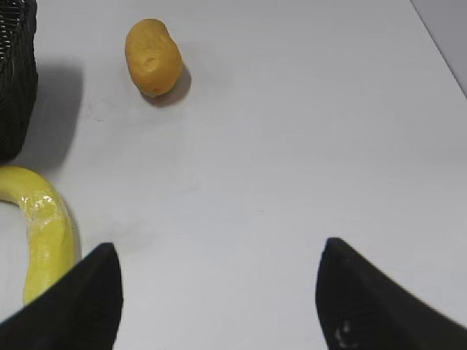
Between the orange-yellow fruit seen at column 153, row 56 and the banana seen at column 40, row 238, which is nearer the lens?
The banana.
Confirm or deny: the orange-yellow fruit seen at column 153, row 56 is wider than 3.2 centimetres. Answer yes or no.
Yes.
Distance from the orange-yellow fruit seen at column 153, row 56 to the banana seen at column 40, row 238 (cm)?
21.8 centimetres.
